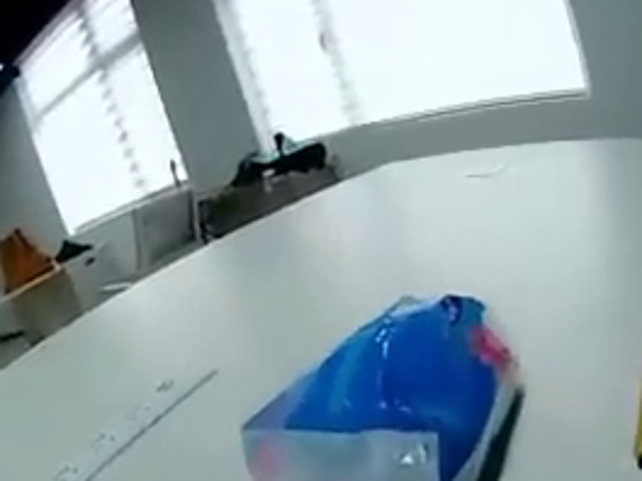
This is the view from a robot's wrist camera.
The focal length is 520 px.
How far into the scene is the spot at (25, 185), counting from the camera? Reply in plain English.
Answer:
Approximately 4.6m.
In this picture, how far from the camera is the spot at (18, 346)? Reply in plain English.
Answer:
About 3.4m.
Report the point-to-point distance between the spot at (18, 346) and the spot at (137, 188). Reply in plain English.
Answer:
I get 1.5m.
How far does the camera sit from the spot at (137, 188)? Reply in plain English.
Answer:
The depth is 4.0m.
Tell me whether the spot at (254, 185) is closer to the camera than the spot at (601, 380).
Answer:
No
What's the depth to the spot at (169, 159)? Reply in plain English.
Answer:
Maybe 3.7m.
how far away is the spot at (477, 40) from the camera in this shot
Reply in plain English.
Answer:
Around 2.2m.
